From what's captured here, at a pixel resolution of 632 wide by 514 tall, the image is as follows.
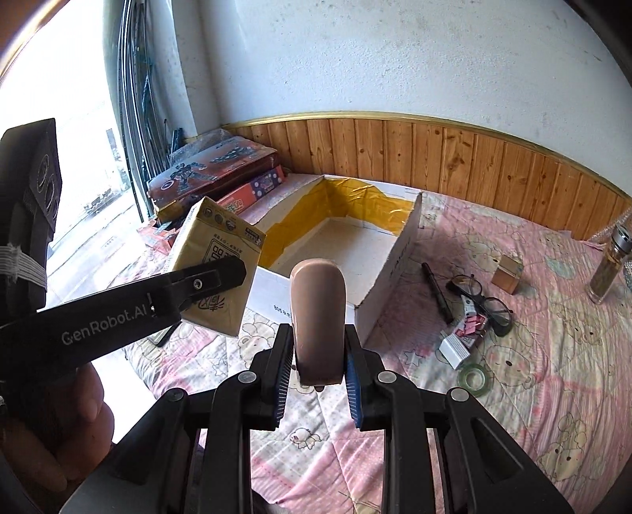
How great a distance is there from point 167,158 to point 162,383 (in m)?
1.08

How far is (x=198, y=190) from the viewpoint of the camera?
639 mm

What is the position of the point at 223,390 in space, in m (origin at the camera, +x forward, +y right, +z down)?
(0.071, -0.031, 0.041)

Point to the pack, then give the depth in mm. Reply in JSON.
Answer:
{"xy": [228, 308], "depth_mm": 138}

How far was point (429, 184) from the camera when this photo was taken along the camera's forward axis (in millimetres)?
656

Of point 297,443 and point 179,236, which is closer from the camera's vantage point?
point 179,236

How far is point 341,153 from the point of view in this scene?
0.75m

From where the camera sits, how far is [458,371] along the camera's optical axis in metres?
0.27

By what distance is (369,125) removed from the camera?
638mm

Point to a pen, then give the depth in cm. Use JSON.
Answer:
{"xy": [436, 291], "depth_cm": 37.4}

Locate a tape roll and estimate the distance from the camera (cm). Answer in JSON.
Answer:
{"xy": [475, 376], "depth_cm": 25.7}

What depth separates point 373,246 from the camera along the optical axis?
1.619 ft

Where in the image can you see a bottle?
[606,268]

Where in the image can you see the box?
(390, 273)

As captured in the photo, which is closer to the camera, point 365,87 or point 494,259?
point 494,259

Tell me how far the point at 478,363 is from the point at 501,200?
1.756 ft

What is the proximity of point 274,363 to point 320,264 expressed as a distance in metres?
0.04

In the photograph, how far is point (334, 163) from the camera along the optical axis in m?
0.79

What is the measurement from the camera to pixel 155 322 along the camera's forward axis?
66mm

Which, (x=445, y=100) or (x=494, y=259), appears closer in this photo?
(x=494, y=259)

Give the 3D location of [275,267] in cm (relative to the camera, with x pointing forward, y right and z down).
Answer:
(46.8, -7.9, -0.1)

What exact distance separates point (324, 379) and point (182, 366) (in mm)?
333

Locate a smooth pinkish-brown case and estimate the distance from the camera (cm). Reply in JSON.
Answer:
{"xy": [318, 316], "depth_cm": 9.9}
